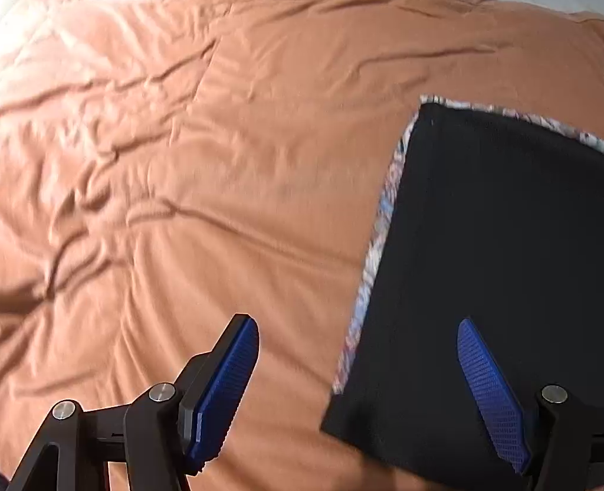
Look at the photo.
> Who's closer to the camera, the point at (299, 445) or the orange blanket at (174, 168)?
The point at (299, 445)
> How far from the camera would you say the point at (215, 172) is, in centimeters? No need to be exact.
32 centimeters
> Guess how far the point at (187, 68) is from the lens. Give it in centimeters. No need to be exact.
43 centimeters
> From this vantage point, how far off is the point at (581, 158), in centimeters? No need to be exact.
23 centimeters
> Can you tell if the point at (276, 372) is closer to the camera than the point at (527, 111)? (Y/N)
Y
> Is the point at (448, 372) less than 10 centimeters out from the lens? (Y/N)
N
